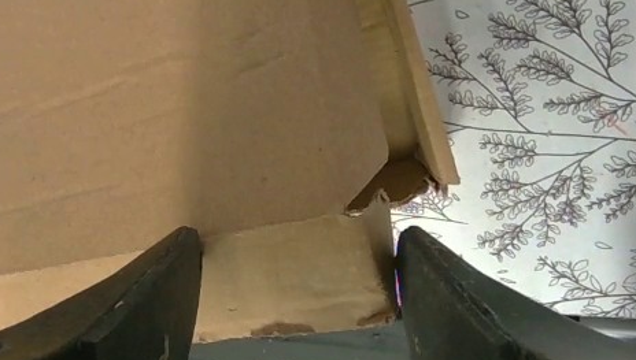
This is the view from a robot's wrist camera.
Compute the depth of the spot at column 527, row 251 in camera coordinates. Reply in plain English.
Measured from the camera, the spot at column 527, row 251 is 22.7cm away.
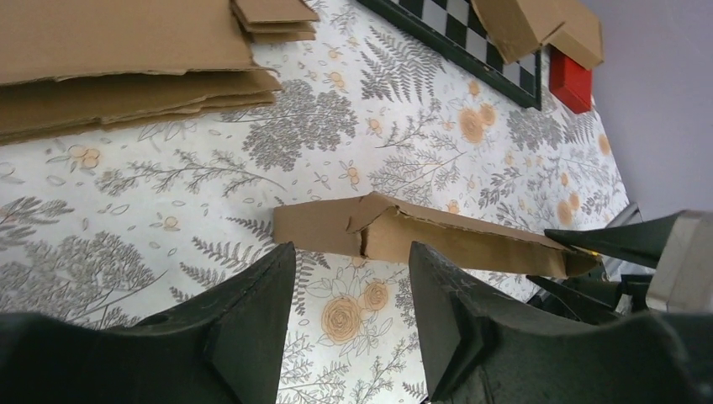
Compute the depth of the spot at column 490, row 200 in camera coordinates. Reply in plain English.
Measured from the camera, the spot at column 490, row 200 is 45.3cm away.
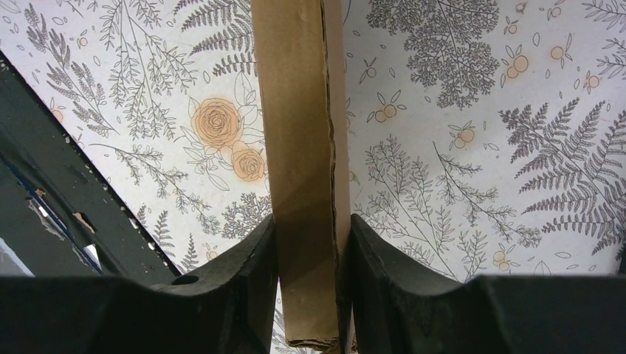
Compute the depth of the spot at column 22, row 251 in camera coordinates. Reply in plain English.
Measured from the camera, the spot at column 22, row 251 is 29.5cm away.
